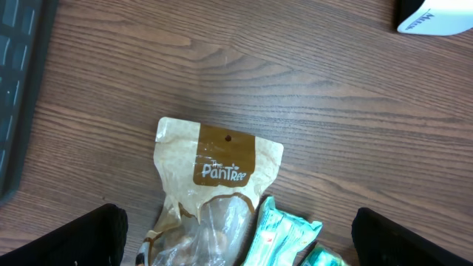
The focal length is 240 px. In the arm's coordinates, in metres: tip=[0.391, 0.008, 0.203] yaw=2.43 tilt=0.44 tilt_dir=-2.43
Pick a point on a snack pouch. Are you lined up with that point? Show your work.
Snack pouch: at (217, 162)
Where the gripper would land: (225, 162)
Offset right in the picture ≈ -0.008 m
Offset up in the picture ≈ 0.000 m
Picture right, in the arm's axes = (cos(yaw), sin(yaw)) = (cos(2.43), sin(2.43)) = (-0.757, 0.653)
Picture up, in the arm's axes = (-sin(yaw), cos(yaw)) = (-0.653, -0.757)
Move = offset right · picture right + offset up · picture up = -0.008 · (-0.757, 0.653) + 0.000 · (-0.653, -0.757) = (0.006, -0.005) m
Goal = tip + move = (0.391, 0.008) + (0.006, -0.005) = (0.397, 0.003) m
Distance to move = √(0.006² + (-0.005)²) = 0.008 m
Lined up (within 0.02 m)? 0.008 < 0.02, so yes
